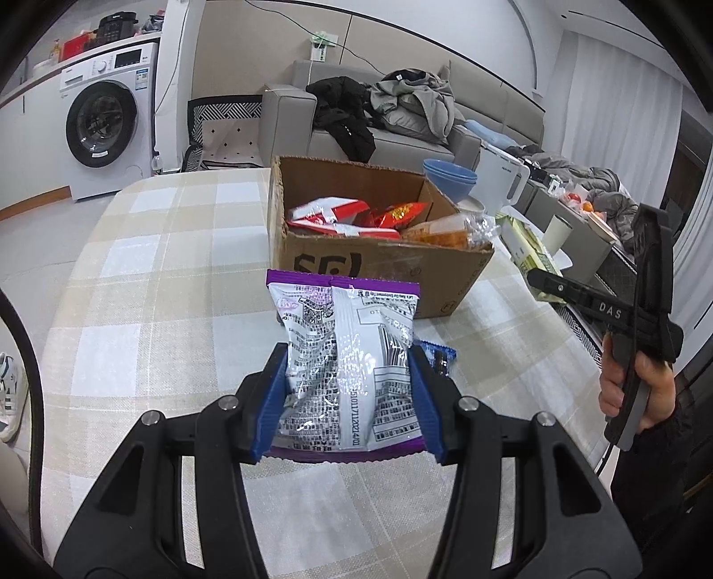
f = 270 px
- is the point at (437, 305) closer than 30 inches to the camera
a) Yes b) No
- a
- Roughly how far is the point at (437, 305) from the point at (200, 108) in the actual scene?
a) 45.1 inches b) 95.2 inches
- b
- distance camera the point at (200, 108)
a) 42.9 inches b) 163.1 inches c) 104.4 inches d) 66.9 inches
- d
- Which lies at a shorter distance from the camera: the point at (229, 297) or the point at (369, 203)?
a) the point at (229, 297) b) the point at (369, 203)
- a
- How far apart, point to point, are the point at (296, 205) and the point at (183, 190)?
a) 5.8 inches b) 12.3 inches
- b
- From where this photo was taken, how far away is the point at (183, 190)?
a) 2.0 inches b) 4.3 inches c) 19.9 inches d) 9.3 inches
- c
